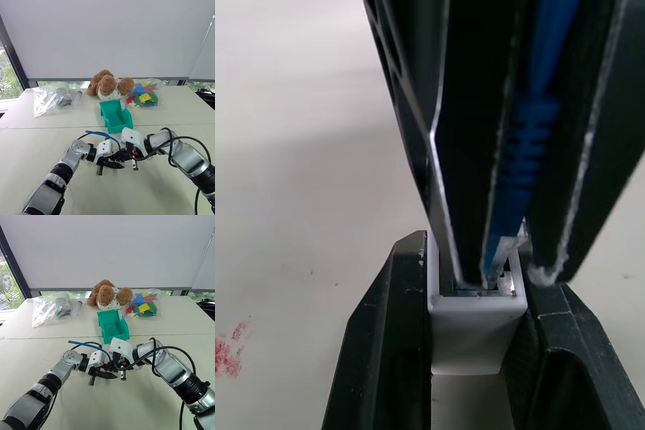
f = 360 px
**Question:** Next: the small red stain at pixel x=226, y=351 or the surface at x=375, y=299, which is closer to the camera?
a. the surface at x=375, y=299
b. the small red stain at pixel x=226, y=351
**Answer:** a

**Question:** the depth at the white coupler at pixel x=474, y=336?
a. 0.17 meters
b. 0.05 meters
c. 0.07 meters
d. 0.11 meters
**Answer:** c

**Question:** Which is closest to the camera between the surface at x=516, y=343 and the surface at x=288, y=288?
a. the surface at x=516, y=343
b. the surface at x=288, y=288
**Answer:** a

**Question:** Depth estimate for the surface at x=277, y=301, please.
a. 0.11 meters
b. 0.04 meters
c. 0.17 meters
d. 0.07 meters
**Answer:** a

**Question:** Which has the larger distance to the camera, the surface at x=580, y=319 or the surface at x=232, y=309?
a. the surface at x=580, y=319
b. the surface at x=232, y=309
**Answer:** b

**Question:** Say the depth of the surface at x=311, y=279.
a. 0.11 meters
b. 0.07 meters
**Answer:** a

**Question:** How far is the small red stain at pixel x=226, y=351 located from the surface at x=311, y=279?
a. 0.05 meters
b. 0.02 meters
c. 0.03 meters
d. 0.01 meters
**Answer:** c

